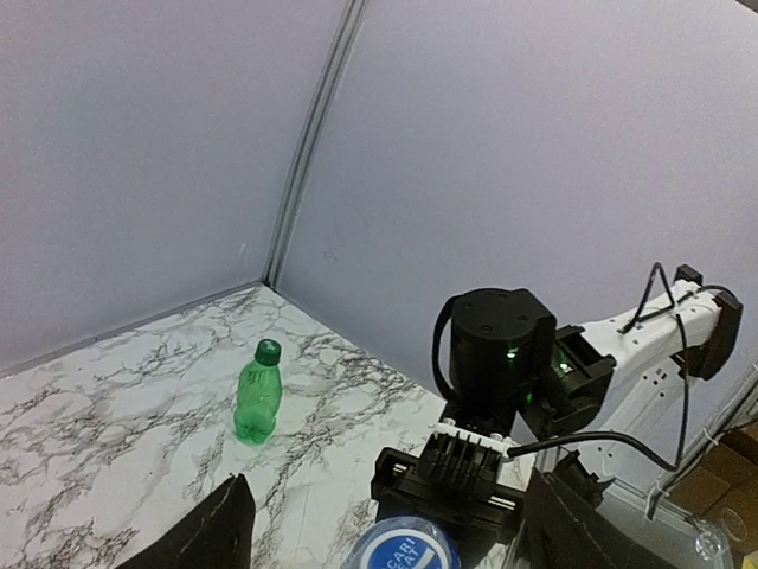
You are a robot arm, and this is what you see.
**Should a rope on the green bottle at (258,388) be pulled leftwards to centre it in the frame?**
No.

**Sweeping your eyes across from the right edge, would the green bottle at (258,388) be seen after or before the midpoint?**
After.

